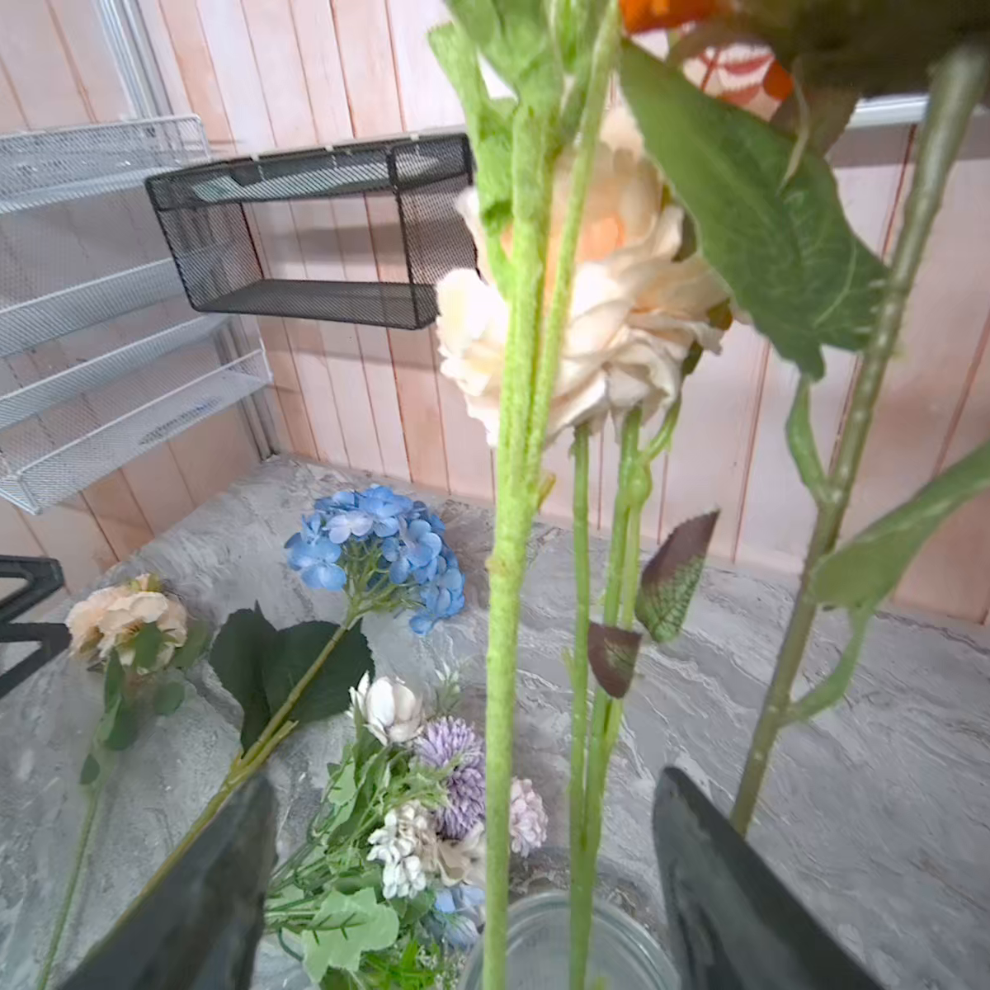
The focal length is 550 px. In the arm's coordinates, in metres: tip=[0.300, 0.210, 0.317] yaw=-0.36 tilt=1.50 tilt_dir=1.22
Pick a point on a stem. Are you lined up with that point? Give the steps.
Stem: at (963, 67)
Spot straight below the gripper: below the image
Gap right in the image ≈ 0.097 m
Gap up in the image ≈ 0.052 m
Image right, in the arm's axes = (cos(yaw), sin(yaw)) = (cos(-0.36), sin(-0.36)) = (0.936, -0.352)
Image up, in the arm's axes = (-sin(yaw), cos(yaw)) = (0.352, 0.936)
Move = gap right * image right + gap up * image up = 0.097 * (0.936, -0.352) + 0.052 * (0.352, 0.936) = (0.109, 0.015) m
New position = tip + move = (0.300, 0.210) + (0.109, 0.015) = (0.409, 0.225) m
Distance to move = sqrt(0.109^2 + 0.015^2) = 0.110 m
Lined up (within 0.02 m)? 0.110 >= 0.02, so no
